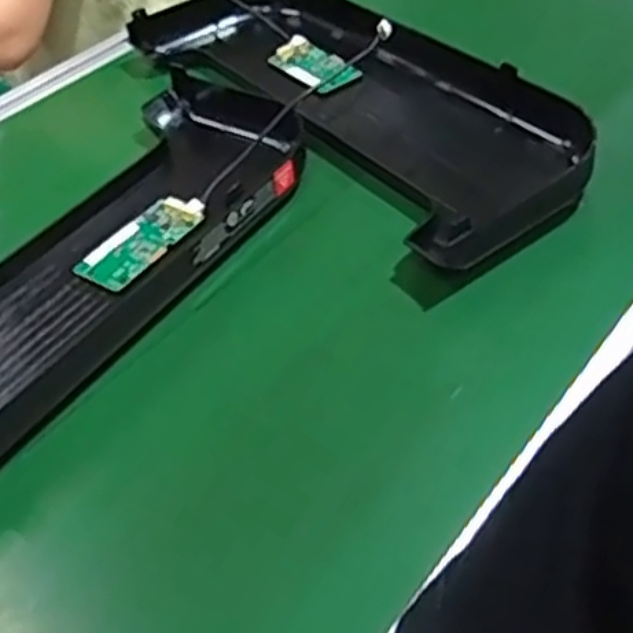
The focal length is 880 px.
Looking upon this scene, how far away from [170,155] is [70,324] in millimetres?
210

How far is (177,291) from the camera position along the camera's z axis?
0.614 meters

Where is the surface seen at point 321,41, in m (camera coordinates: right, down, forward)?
(0.006, -0.284, 0.879)

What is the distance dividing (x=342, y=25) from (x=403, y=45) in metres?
0.100

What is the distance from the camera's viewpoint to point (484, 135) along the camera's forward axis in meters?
0.710

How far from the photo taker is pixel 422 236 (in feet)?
2.004

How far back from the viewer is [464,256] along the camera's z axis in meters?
0.592

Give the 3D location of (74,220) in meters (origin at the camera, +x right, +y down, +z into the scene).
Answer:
(-0.191, -0.078, 0.698)

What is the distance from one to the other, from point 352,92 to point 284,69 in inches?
3.34

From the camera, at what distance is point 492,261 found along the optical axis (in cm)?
60.0

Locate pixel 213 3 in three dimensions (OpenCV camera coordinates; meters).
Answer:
(-0.109, -0.330, 0.897)

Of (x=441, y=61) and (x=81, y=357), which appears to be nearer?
(x=81, y=357)

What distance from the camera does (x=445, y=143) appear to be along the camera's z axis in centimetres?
72.1

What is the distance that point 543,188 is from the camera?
61.6cm

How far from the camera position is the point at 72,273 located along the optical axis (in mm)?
652

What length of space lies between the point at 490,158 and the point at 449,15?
475 mm

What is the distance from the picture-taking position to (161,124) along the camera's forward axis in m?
0.795

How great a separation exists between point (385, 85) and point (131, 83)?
27.2 cm

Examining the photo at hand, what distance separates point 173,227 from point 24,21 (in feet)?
1.334
